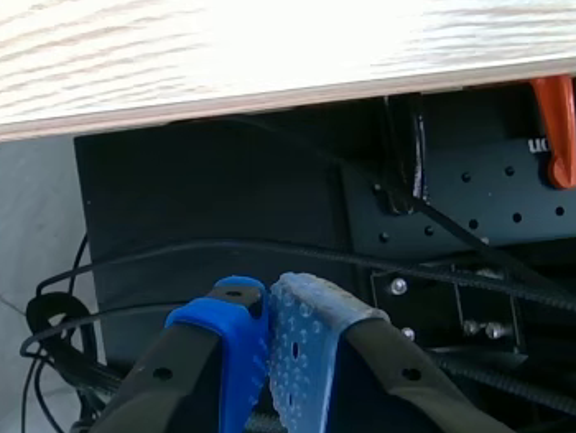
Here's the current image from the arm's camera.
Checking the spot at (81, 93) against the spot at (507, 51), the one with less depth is the spot at (81, 93).
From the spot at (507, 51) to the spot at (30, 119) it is 5.0 inches.
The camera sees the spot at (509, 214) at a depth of 16.4 inches.
